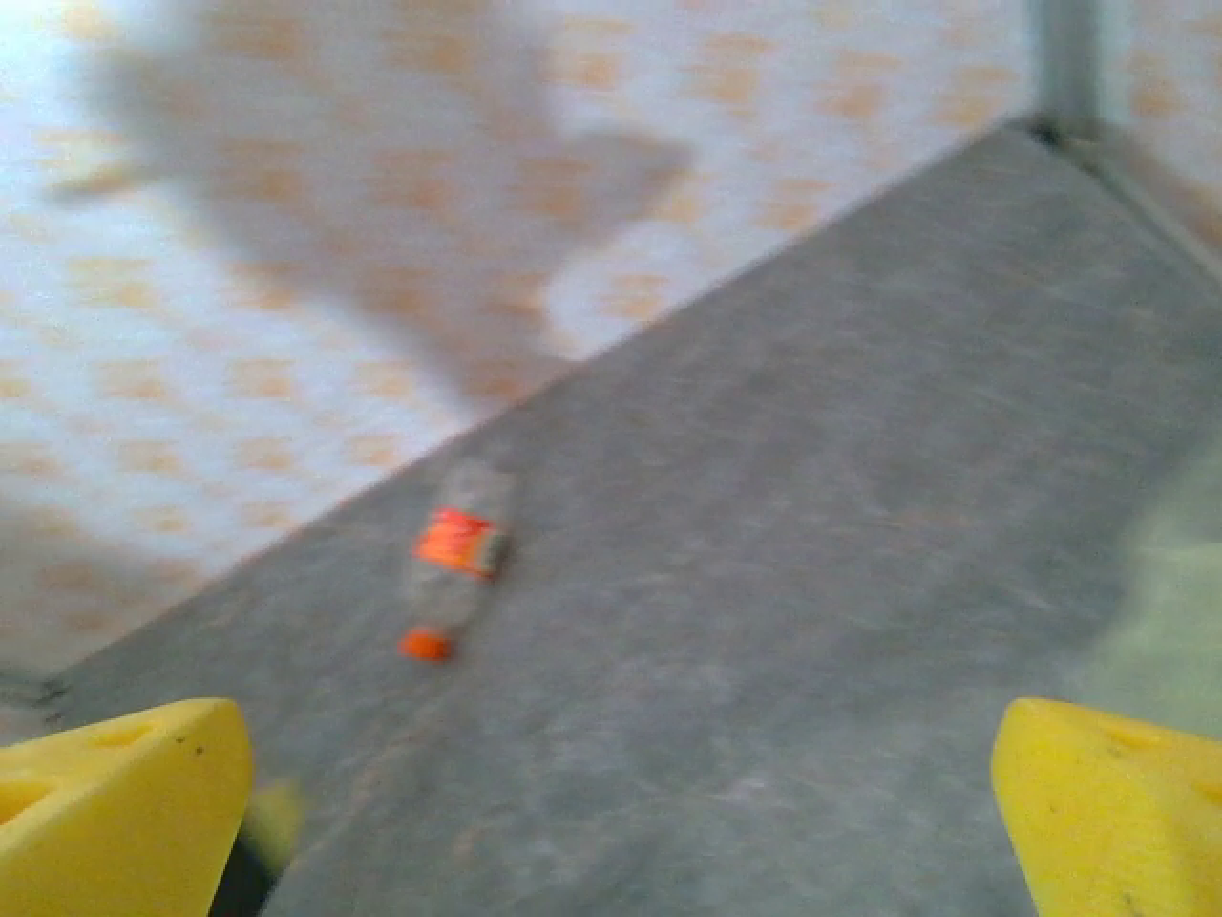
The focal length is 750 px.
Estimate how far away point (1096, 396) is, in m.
0.429
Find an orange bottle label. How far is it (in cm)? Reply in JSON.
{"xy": [464, 543], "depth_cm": 56.6}
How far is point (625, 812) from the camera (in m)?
0.455
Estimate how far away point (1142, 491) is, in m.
0.395
